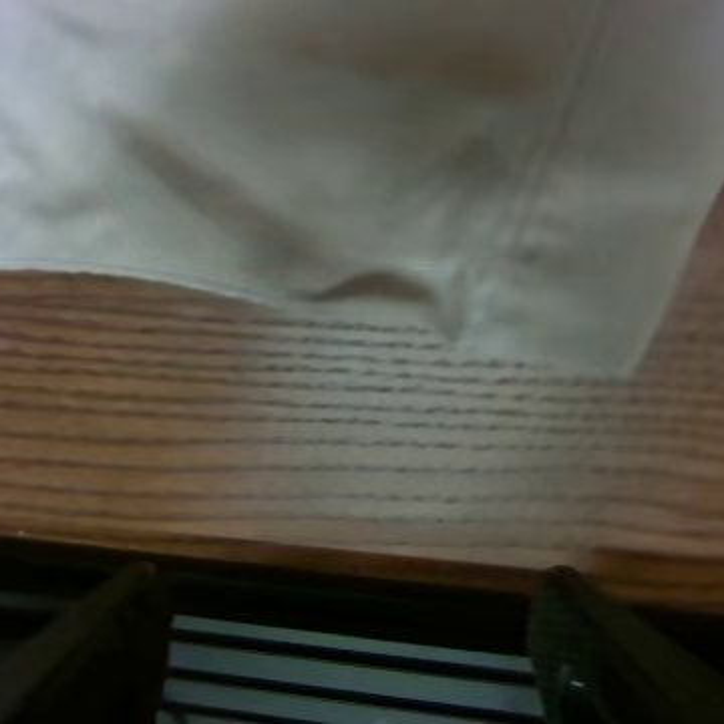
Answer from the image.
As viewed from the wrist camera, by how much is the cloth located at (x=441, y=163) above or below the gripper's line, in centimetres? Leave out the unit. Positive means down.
-5.4
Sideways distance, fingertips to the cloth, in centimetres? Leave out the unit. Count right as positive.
1.7
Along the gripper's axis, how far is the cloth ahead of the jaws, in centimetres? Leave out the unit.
5.1
